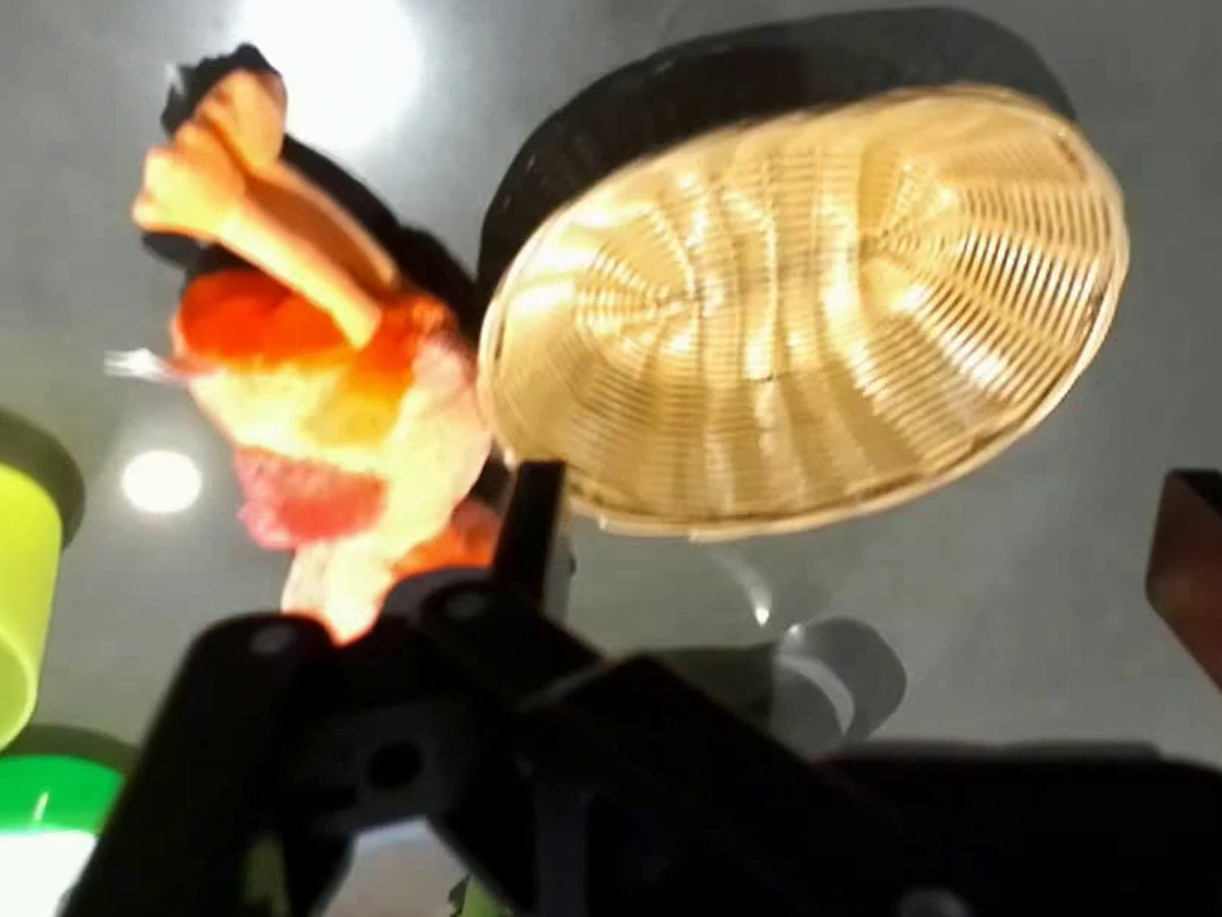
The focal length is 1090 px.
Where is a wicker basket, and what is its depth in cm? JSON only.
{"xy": [801, 315], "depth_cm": 41.6}
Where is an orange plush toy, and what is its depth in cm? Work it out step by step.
Position in the image: (324, 357)
Opposite edges: (195, 400), (423, 293)
Size in pixels = √((423 - 195)² + (400 - 293)²) = 252 px
Physical size ≈ 7.5 cm
Distance from the camera = focal length × physical size / size in pixels = 1090 × 7.5 / 252 = 32.4 cm
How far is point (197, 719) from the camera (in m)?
0.095
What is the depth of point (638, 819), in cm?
8.6
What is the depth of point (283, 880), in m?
0.085
